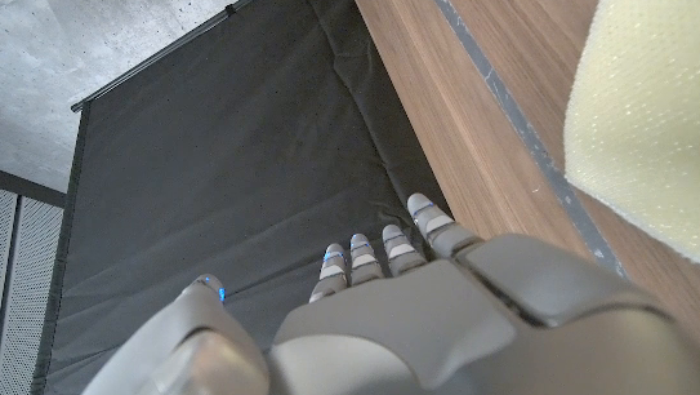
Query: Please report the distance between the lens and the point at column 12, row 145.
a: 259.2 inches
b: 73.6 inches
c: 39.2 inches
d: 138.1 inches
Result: c
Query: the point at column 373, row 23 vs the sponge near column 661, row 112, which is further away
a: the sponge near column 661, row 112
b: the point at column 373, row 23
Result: b
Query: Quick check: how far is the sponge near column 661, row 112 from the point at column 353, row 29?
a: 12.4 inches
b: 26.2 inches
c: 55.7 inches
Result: b
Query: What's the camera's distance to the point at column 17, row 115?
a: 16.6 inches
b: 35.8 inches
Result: b
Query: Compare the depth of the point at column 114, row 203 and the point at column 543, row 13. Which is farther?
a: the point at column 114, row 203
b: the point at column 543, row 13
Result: a
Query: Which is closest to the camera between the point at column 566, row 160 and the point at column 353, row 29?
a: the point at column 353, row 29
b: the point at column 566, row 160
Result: b
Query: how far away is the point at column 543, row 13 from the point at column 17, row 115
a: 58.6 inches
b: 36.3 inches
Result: a
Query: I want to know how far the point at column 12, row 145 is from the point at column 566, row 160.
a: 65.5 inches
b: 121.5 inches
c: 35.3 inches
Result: a
